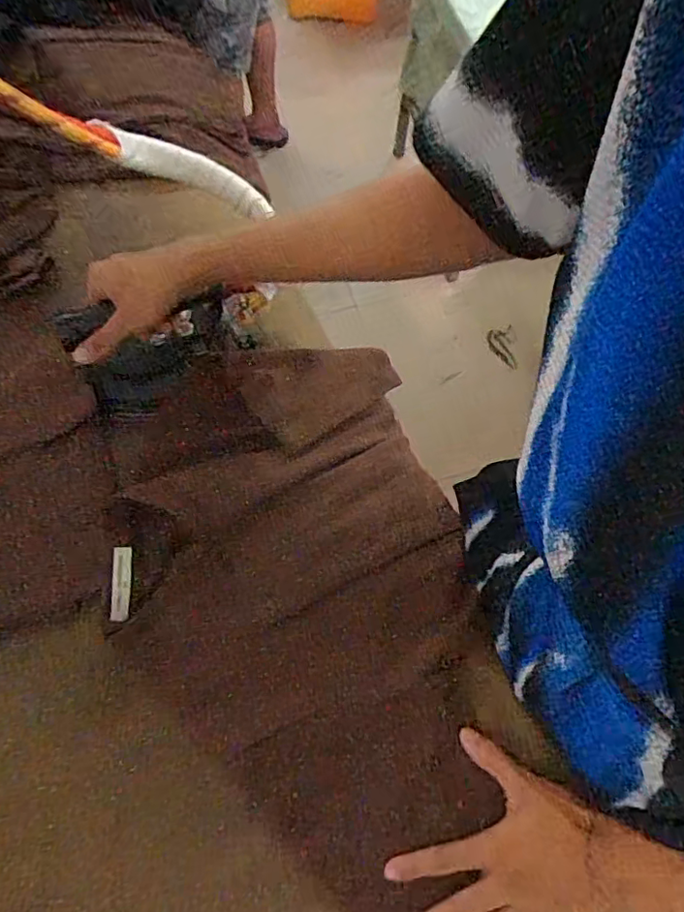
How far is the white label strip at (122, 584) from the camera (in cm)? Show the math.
Opposite edges: (122, 546), (118, 624)
Physical size ≈ 7.0 cm
Size in pixels = √((122 − 118)² + (624 − 546)²) = 78 px
Focal length ≈ 580 px
Depth = focal length × physical size ÷ size in pixels = 580 × 7.0 ÷ 78 = 52.1 cm
